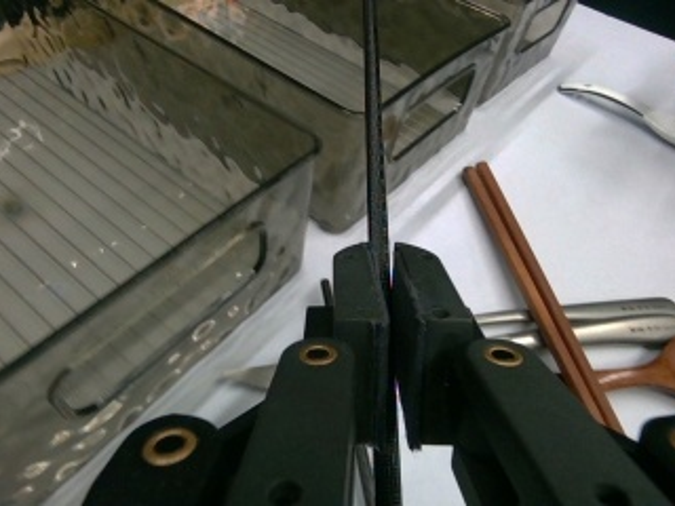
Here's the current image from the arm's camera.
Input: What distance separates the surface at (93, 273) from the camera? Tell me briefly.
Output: Roughly 21.1 cm from the viewpoint.
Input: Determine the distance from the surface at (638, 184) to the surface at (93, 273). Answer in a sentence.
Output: I get 34.2 cm.
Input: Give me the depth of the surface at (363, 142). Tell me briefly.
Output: 20.1 cm or so.
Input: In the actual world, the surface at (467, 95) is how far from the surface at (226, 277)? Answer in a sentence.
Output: I'd say 19.4 cm.
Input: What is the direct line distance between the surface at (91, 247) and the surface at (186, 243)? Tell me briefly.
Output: Around 11.2 cm.
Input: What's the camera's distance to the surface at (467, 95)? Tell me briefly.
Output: Depth: 27.9 cm.
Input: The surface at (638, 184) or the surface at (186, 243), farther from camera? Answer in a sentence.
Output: The surface at (638, 184) is further away.
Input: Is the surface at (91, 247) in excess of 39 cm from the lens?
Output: no
